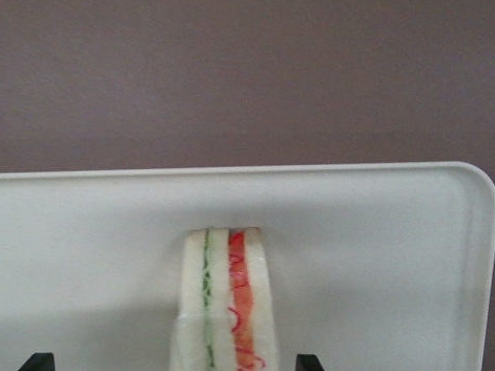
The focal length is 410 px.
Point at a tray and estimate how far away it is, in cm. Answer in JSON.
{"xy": [28, 266], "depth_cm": 26.2}
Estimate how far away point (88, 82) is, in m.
0.245
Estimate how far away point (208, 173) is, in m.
0.259
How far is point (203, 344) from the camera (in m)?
0.220
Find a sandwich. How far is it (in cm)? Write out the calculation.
Pixel: (223, 350)
Opposite edges: (170, 352), (277, 352)
Apparent size = 277 − 170 = 107 px
Real size ≈ 6.0 cm
Depth = focal length × real size ÷ apparent size = 410 × 6.0 ÷ 107 = 23.0 cm
